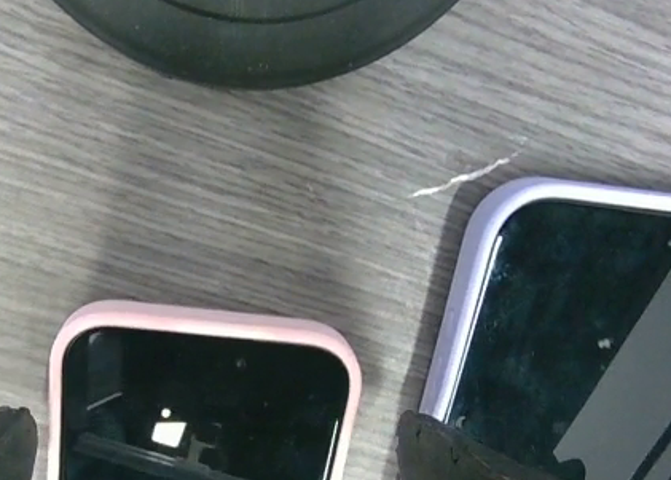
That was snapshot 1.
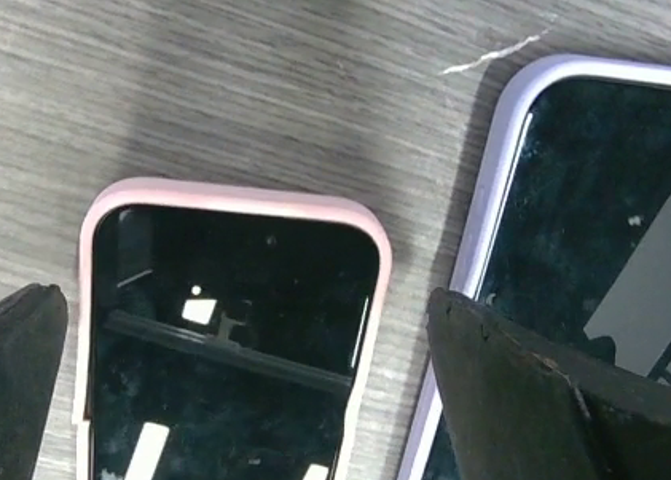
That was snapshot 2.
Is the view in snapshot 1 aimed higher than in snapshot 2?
yes

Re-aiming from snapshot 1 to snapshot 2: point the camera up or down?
down

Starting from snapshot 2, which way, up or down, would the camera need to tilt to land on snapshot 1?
up

